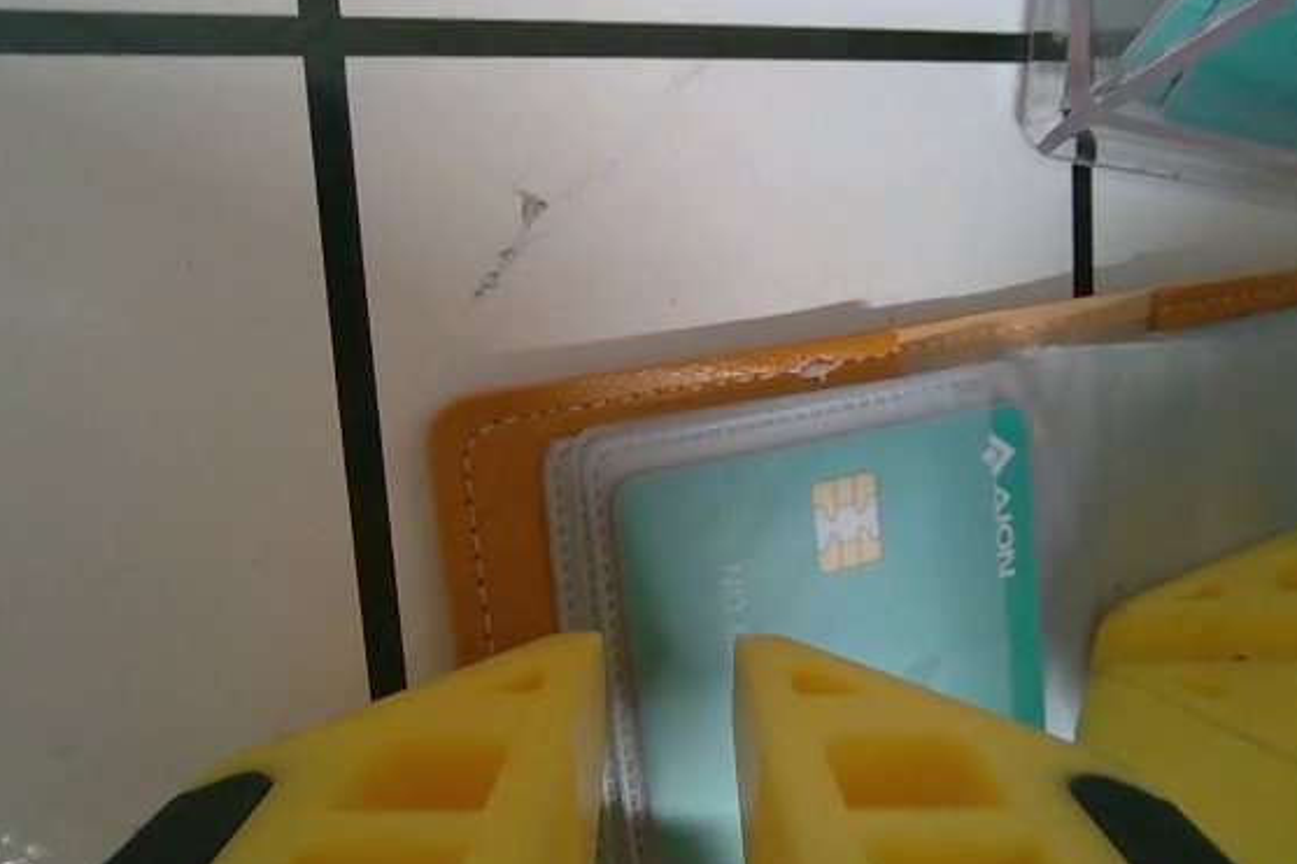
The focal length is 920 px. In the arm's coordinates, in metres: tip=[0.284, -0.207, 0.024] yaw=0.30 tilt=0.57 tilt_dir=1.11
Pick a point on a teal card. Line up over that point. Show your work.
Teal card: pixel (848, 548)
Spot straight below the gripper: (645, 652)
Error right in the image ≈ 0.025 m
Error up in the image ≈ 0.009 m
Image right, in the arm's axes = (cos(yaw), sin(yaw)) = (cos(0.30), sin(0.30)) = (0.955, 0.296)
Image up, in the arm's axes = (-sin(yaw), cos(yaw)) = (-0.296, 0.955)
Move = error right × image right + error up × image up = 0.025 × (0.955, 0.296) + 0.009 × (-0.296, 0.955) = (0.021, 0.016) m
Goal = tip + move = (0.284, -0.207) + (0.021, 0.016) = (0.305, -0.191) m
Distance to move = √(0.021² + 0.016²) = 0.026 m
Lined up before the move (within 0.02 m)? 0.026 ≥ 0.02, so no
